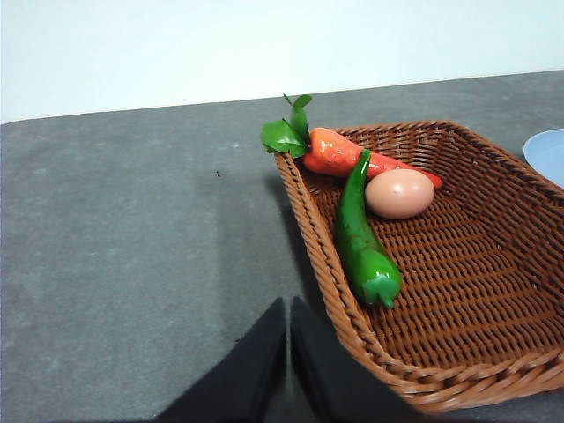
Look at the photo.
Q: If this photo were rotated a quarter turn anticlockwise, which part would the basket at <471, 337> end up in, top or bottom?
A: Top.
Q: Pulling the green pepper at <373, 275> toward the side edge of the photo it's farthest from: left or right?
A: Left.
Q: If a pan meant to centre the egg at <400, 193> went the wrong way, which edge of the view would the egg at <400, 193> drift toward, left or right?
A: Right.
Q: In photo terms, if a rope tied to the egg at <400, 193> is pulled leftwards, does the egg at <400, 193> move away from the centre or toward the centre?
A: Toward the centre.
